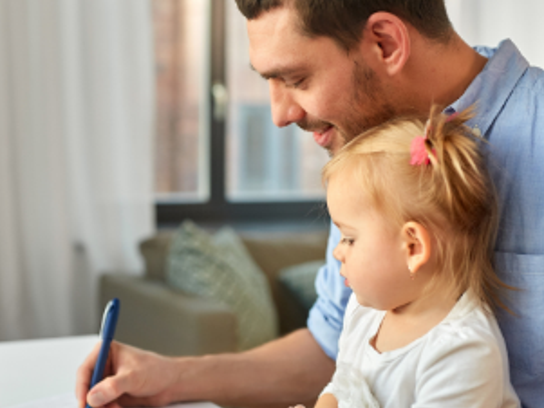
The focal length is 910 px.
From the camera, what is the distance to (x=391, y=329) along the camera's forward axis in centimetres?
101

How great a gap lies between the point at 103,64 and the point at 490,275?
2.50 meters

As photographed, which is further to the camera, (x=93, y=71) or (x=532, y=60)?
(x=532, y=60)

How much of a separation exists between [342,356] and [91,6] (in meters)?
2.45

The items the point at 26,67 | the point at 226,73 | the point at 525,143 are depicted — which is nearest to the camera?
the point at 525,143

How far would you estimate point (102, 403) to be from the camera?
3.56 feet

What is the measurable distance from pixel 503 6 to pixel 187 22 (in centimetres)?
145

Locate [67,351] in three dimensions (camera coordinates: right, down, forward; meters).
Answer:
(-0.33, 0.24, 1.45)

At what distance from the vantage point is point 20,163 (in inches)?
125

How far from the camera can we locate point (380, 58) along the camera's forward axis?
1.12m

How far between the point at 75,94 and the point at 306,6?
226 centimetres

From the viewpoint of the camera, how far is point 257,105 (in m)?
3.79

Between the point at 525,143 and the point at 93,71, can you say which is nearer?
the point at 525,143

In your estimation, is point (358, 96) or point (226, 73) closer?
point (358, 96)

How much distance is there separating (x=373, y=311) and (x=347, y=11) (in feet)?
1.17

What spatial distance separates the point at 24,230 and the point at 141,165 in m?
0.48

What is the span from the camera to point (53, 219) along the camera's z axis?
321 centimetres

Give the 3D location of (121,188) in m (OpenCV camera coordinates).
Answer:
(-0.55, -0.06, 3.34)

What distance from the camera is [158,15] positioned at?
3617mm

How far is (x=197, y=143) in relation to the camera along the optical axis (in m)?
3.74

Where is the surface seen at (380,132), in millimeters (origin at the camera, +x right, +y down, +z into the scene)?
(122, -80, 1032)

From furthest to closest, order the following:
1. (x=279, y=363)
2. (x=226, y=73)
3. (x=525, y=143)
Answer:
(x=226, y=73)
(x=279, y=363)
(x=525, y=143)

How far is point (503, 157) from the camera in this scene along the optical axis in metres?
1.04
